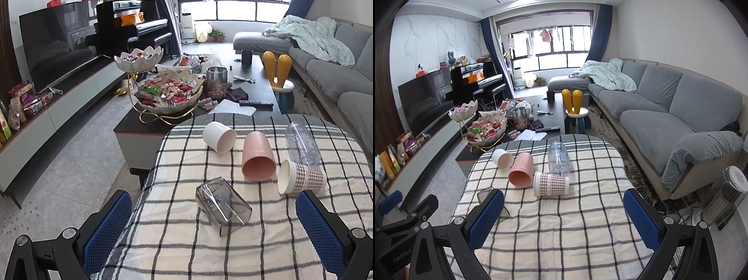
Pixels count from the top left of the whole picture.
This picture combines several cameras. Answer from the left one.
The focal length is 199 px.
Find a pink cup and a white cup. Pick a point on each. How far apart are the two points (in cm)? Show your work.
Pink cup: pixel (258, 161), depth: about 42.1 cm
White cup: pixel (219, 137), depth: about 45.9 cm
Offset in the image plane: about 9.7 cm
Depth offset = 45.9 - 42.1 = 3.8 cm
Straight-line distance = sqrt(offset in the image plane^2 + depth offset^2) = sqrt(9.7^2 + 3.8^2) = 10.4 cm
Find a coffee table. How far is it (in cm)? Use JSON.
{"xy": [148, 122], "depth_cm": 78.8}
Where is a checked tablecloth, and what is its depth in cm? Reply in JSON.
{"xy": [216, 265], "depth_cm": 27.6}
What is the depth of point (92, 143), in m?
1.346
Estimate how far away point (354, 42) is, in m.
1.648
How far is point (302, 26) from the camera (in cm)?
220.8
